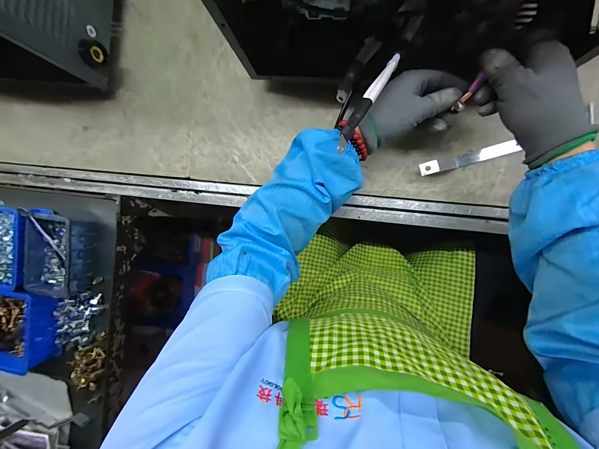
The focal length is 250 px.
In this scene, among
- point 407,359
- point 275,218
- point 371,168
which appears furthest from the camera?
point 371,168

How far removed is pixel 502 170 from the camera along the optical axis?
387 mm

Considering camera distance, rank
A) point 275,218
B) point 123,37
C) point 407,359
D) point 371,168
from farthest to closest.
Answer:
point 123,37 > point 371,168 > point 275,218 > point 407,359

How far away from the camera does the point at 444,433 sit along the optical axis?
0.604 ft

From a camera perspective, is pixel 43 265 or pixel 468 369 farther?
pixel 43 265

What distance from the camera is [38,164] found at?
516mm

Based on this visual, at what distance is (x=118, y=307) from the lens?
50.0 cm

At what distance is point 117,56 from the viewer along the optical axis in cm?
47.3

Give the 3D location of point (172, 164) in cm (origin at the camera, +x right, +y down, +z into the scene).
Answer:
(-23.8, -11.2, 47.3)

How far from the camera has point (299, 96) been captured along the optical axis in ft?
1.428

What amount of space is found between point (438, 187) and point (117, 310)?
0.627m

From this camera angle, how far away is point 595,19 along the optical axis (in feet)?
0.923

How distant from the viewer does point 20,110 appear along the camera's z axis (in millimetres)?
507

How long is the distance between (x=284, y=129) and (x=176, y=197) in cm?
23.8

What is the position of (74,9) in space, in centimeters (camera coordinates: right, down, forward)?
(-34.1, -32.7, 38.4)

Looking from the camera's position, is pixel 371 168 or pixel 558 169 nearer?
pixel 558 169

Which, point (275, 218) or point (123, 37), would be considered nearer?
point (275, 218)

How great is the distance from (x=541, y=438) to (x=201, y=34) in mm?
667

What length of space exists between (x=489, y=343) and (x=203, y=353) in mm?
570

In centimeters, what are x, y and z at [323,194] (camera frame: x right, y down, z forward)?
(2.9, -3.7, 31.6)

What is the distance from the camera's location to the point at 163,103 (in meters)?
0.466

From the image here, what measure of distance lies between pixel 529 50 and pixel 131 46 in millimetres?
611

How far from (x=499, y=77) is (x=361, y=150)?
15.7 cm
